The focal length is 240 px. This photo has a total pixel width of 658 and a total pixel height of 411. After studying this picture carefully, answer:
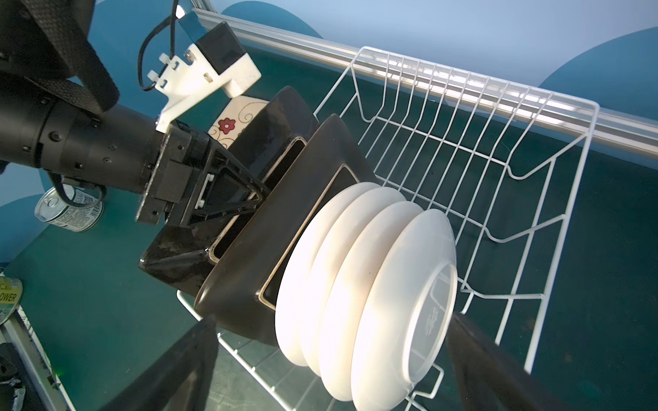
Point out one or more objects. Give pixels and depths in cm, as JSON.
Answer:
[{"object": "outer square plate", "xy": [180, 259], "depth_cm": 21.7}, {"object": "inner square plate", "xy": [240, 290], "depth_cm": 19.7}]

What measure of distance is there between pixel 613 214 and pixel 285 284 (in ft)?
1.500

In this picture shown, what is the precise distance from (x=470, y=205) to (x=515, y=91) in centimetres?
16.2

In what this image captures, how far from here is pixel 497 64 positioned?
1.242 feet

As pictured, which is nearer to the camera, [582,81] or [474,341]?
[474,341]

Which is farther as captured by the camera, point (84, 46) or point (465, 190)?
point (465, 190)

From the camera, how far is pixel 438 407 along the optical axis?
0.308 m

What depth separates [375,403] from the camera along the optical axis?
21.7cm

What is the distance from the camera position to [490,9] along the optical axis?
0.326 meters

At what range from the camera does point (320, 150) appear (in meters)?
0.224

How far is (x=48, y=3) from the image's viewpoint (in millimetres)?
103

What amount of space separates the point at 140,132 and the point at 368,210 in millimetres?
185

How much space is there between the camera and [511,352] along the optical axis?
0.314 metres

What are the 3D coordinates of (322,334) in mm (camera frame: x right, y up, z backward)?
(-5, -96, -204)

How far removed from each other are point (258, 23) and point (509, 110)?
0.587 meters

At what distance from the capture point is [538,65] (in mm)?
352

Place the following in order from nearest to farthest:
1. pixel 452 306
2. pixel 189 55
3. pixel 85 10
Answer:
pixel 85 10 → pixel 189 55 → pixel 452 306

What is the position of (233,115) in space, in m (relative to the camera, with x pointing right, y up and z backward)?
(-0.218, 0.195, -0.542)
